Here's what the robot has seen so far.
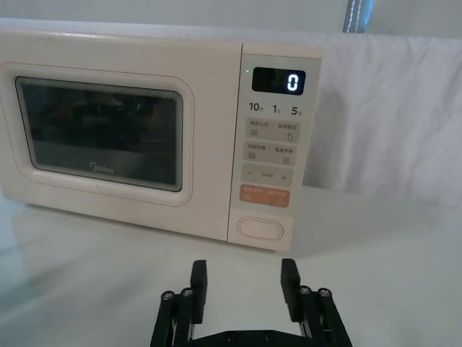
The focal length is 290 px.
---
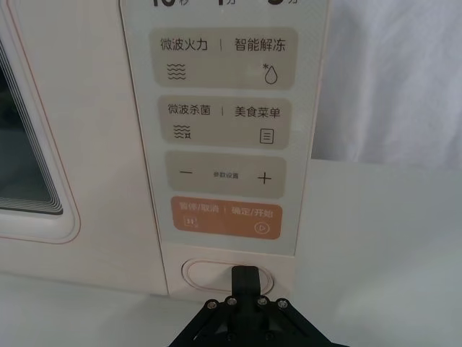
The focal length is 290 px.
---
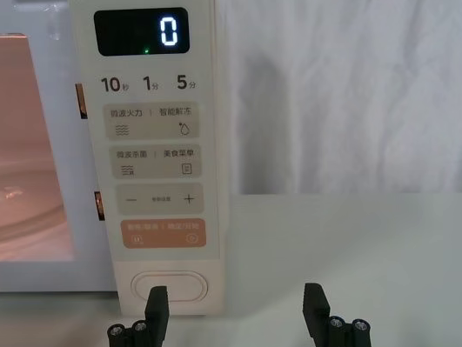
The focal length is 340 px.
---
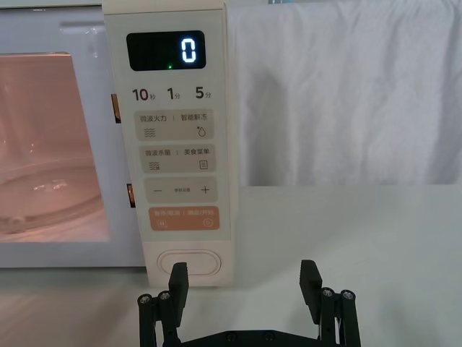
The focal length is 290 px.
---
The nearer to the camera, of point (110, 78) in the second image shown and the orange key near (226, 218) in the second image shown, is point (110, 78) in the second image shown.
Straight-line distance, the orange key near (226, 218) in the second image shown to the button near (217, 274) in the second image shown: 4.6 centimeters.
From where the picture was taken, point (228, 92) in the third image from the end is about 11.8 centimeters away.
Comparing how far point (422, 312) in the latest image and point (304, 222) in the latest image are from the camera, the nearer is point (422, 312) in the latest image.
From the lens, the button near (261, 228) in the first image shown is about 35.4 centimeters away.
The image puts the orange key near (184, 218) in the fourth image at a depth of 23.9 centimeters.
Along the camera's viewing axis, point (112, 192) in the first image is 38.0 centimeters out.
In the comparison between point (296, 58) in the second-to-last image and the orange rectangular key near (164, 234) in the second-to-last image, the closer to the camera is the orange rectangular key near (164, 234) in the second-to-last image.
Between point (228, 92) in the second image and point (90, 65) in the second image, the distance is 6.2 centimeters.
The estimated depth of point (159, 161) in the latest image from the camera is 22.0 centimeters.
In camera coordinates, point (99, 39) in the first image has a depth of 30.6 centimeters.
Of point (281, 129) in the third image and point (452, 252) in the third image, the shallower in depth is point (452, 252) in the third image.
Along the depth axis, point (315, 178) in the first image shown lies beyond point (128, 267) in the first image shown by 33.4 centimeters.
